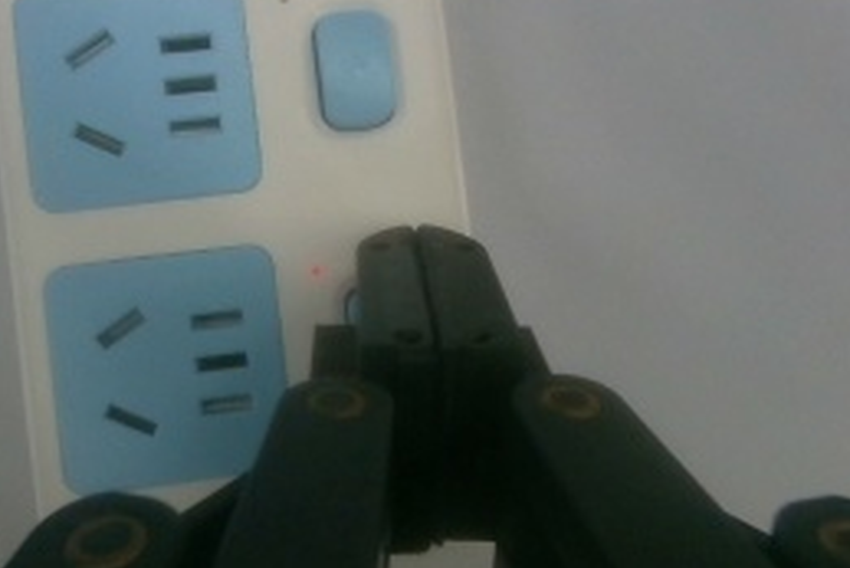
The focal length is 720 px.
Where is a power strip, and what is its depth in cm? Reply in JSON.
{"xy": [231, 175], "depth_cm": 10.9}
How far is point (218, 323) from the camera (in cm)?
10.8
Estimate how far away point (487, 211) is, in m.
0.143
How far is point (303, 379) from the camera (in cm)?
10.8
